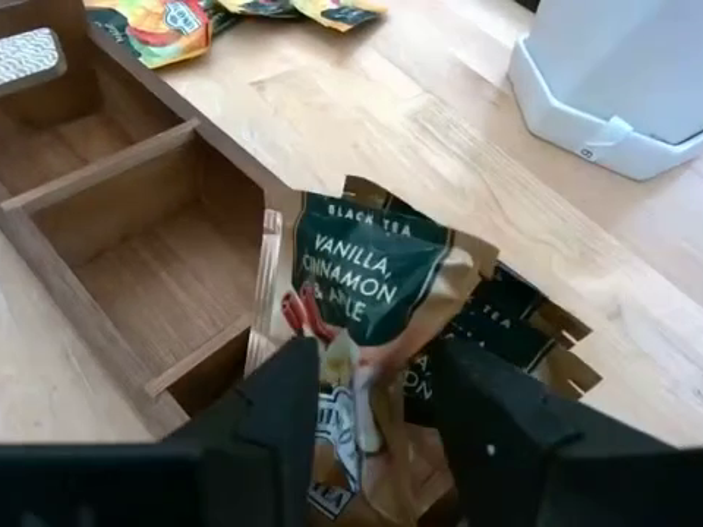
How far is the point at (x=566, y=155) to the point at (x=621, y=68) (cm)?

Around 5.6 cm.

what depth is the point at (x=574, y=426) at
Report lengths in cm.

Estimated at 6.5 cm.

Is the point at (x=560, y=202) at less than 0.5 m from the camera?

yes

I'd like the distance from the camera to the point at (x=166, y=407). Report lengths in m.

About 0.115 m.

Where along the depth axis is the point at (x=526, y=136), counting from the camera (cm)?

That's 28.7 cm.

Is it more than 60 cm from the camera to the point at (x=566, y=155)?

no

